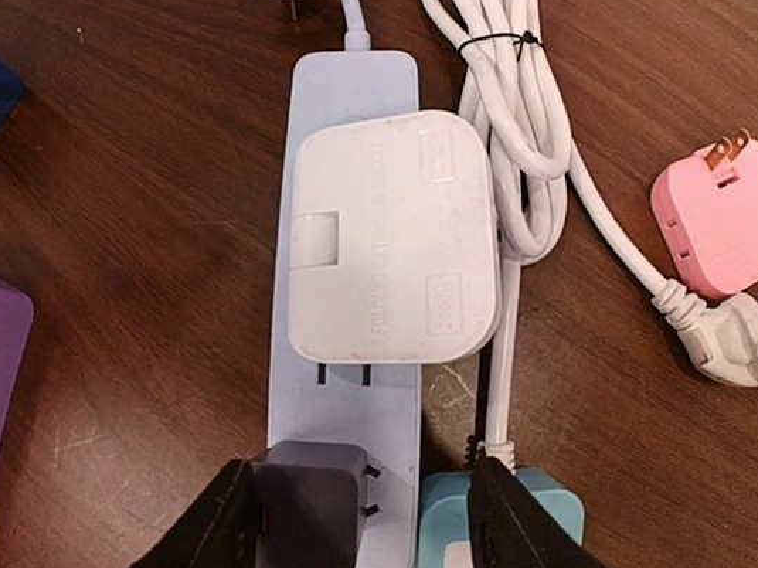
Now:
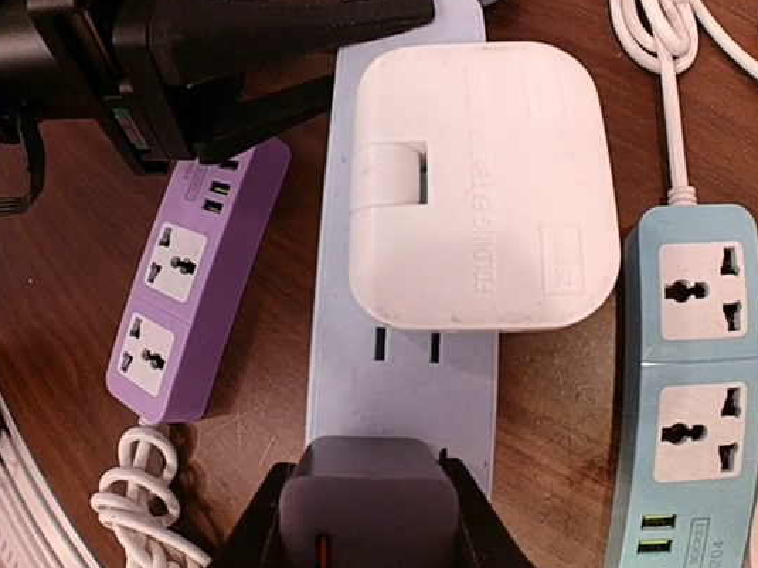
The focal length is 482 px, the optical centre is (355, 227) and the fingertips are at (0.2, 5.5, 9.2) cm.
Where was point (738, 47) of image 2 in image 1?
[618, 227]
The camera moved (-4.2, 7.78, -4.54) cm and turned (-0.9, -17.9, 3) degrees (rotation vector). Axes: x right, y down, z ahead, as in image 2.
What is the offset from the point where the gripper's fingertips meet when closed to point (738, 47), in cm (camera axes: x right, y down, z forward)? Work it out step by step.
In image 1: (618, 227)
Lens distortion: too large to triangulate
Depth by eye: about 16.7 cm
Right of the camera: about 18.3 cm
Down from the camera: about -8.6 cm
From the fingertips = (right, down, depth) - fingertips = (18.3, -8.6, 16.7) - (0.2, 5.5, 9.2) = (18.1, -14.1, 7.5) cm
Between the fingers? no
